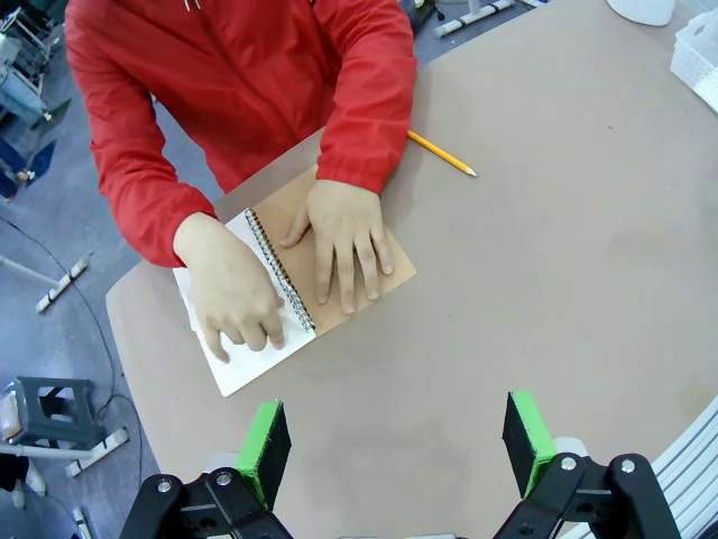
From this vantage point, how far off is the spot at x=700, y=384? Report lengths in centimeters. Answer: 32.5 cm, roughly.
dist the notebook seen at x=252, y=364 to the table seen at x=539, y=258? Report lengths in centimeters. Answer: It's about 35.7 cm.
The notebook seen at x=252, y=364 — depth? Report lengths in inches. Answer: Close to 18.6 in.
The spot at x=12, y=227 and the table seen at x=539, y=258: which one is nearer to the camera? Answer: the table seen at x=539, y=258
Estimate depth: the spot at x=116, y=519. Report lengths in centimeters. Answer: Looks like 138.8 cm.
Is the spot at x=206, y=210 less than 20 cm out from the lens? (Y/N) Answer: N
